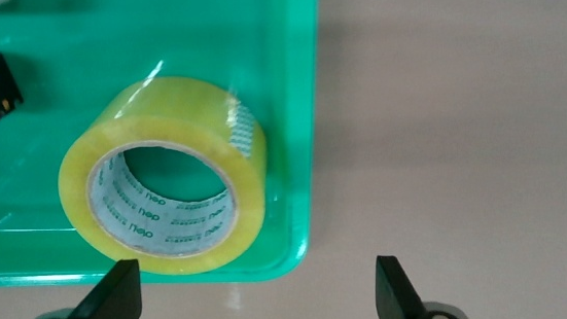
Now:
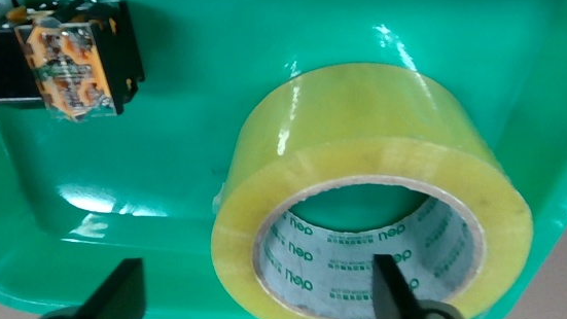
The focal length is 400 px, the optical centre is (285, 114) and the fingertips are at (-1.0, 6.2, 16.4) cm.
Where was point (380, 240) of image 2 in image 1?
[213, 203]
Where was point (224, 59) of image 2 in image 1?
[74, 83]
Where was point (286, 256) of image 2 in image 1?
[134, 216]
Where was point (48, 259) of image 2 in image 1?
out of view
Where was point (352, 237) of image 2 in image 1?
[196, 204]
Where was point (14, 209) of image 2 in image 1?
out of view
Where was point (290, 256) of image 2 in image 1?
[138, 216]
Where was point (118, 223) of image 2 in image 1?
[27, 213]
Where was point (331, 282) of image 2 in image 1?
[169, 232]
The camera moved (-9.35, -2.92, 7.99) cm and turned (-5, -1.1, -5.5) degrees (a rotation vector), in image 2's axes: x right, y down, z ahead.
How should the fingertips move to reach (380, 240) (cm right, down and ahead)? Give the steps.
Match in image 1: (213, 203)
Lens distortion: small
Corrected for the turn = (213, 203) rotated by (5, 1.1, 5.5) degrees = (216, 160)
Parallax in x = 216 - 380 = -164 px
Pixels from centre = 216 - 285 = -69 px
Depth = (focal length * move right - pixels from centre * move ahead) / parallax = (400 * (-9.35) - (-69) * 7.99) / (-164) = (-3740 - (-551.31)) / (-164) = -3188.69 / (-164) = 19.4 cm
Right of the camera = (x - centre x) * depth / focal length = (380 - 285) * 19.4 / 400 = 4.6 cm
Down from the camera = (y - centre y) * depth / focal length = (240 - 114) * 19.4 / 400 = 6.1 cm
From the fingertips = (right, down, depth) - fingertips = (4.6, 6.1, 19.4) - (-1.0, 6.2, 16.4) = (5.6, -0.1, 3.0) cm
Would closing now pinch that exact spot? no
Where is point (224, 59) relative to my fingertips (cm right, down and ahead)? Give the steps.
Match in image 1: (74, 83)
Lens distortion: small
Corrected for the turn = (74, 83) rotated by (5, 1.1, 5.5) degrees = (87, 28)
Parallax in x = 87 - 224 = -137 px
Pixels from centre = 87 - 285 = -198 px
Depth = (focal length * move right - pixels from centre * move ahead) / parallax = (400 * (-9.35) - (-198) * 7.99) / (-137) = (-3740 - (-1582.02)) / (-137) = -2157.98 / (-137) = 15.8 cm
Right of the camera = (x - centre x) * depth / focal length = (224 - 285) * 15.8 / 400 = -2.4 cm
Down from the camera = (y - centre y) * depth / focal length = (59 - 114) * 15.8 / 400 = -2.2 cm
From the fingertips = (right, down, depth) - fingertips = (-2.4, -2.2, 15.8) - (-1.0, 6.2, 16.4) = (-1.4, -8.4, -0.6) cm
Would closing now pinch that exact spot? no
